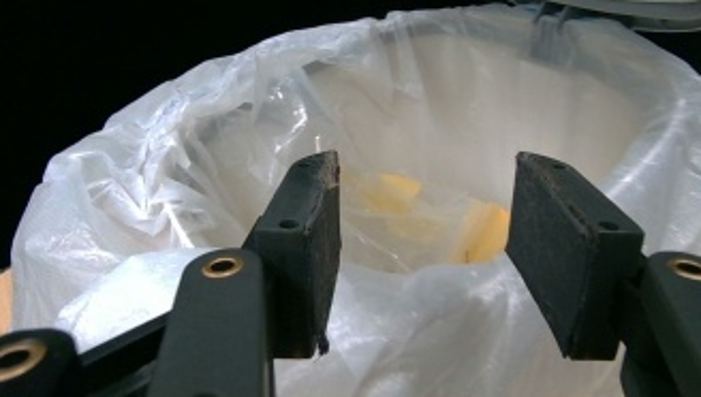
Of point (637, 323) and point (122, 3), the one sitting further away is point (122, 3).
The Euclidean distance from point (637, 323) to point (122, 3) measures 80.5 cm.
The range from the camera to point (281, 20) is 85.1 cm.
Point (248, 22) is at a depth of 82.2 cm.
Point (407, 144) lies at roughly 28.8 cm from the camera.
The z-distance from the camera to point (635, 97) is 18.3 cm.
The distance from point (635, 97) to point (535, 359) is 12.4 cm.
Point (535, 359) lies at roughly 12.7 cm from the camera.
